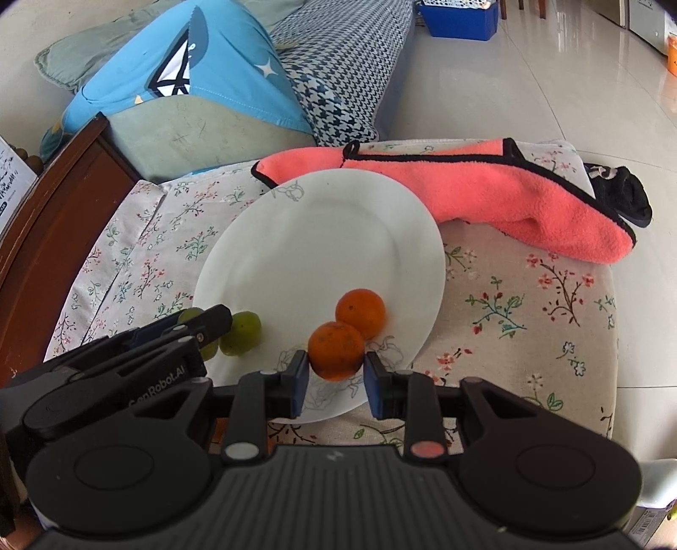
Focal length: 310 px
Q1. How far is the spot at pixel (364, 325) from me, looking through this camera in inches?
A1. 7.0 inches

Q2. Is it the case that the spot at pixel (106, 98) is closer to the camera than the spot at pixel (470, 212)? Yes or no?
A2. no

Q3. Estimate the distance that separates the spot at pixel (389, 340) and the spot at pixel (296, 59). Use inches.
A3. 18.0 inches

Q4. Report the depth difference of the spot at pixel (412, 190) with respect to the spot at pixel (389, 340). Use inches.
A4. 1.4 inches

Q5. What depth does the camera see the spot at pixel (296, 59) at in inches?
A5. 15.8 inches

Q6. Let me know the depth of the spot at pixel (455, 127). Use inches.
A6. 30.1 inches

